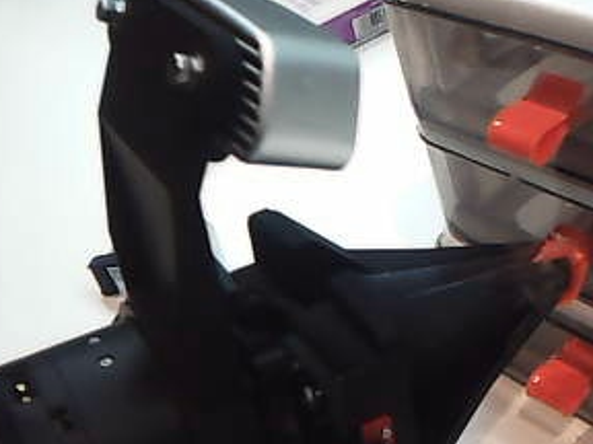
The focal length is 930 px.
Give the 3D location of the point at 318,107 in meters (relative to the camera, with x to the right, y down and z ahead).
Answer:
(0.004, -0.020, 0.167)

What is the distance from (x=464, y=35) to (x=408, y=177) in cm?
20.3

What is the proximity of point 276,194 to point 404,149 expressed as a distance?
0.067 metres

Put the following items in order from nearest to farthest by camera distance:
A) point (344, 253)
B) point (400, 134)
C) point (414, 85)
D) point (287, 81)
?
point (287, 81) → point (344, 253) → point (414, 85) → point (400, 134)

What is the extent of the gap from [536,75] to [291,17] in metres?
0.087

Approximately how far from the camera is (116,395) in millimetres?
200

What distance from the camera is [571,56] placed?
21.9cm

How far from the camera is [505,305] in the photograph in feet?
0.780

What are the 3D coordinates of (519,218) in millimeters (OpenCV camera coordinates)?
(66, -1, 274)

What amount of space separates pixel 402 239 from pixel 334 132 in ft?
0.814

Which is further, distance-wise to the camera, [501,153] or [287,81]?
[501,153]

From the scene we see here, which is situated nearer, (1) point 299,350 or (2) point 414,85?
(1) point 299,350

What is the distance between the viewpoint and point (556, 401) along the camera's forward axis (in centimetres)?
28.8

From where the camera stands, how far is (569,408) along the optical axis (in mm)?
285

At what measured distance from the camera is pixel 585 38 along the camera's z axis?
0.211m

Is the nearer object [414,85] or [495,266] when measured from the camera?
[495,266]

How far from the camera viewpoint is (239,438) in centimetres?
19.7

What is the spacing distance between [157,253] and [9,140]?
0.422 meters

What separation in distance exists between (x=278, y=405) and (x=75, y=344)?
4.9 centimetres

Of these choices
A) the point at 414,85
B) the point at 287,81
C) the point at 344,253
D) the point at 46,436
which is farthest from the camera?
the point at 414,85

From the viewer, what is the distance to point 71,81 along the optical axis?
62.3cm

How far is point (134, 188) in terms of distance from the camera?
18.5cm

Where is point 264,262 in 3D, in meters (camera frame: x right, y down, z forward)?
(-0.008, 0.010, 0.239)
